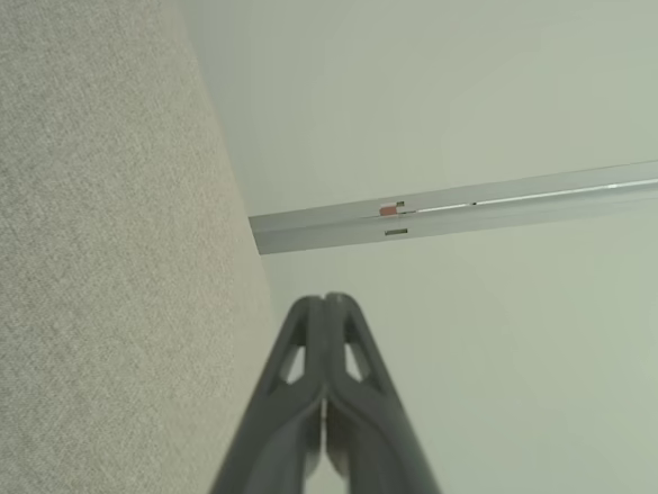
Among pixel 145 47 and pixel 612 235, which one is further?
pixel 612 235

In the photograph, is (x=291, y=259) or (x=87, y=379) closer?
(x=87, y=379)

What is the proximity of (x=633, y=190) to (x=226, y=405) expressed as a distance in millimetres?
644

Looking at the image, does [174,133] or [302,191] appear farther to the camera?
[302,191]

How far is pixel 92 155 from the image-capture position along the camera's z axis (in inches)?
10.03

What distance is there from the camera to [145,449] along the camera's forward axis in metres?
0.267

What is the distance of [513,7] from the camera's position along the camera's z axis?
664 mm

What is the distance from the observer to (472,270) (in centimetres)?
85.2

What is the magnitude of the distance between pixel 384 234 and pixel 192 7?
40.5 centimetres

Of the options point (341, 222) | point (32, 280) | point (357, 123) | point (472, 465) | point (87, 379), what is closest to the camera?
point (32, 280)

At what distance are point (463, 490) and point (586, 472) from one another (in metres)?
0.239

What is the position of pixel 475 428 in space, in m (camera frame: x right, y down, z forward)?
(0.277, 0.341, 1.021)

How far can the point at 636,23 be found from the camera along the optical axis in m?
0.657

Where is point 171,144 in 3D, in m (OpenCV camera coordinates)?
(-0.097, -0.063, 0.338)

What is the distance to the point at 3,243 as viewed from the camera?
19.5 cm

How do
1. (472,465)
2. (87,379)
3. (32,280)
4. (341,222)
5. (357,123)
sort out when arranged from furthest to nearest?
1. (472,465)
2. (341,222)
3. (357,123)
4. (87,379)
5. (32,280)

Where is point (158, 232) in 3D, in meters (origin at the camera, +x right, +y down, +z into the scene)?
(-0.097, -0.009, 0.308)

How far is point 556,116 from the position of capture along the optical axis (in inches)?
28.52

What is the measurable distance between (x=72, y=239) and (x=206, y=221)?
0.493ft

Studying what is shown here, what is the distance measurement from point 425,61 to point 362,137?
12.7 centimetres

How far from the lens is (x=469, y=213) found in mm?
803

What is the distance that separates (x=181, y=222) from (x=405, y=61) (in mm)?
469

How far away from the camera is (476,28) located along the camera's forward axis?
68.1 centimetres
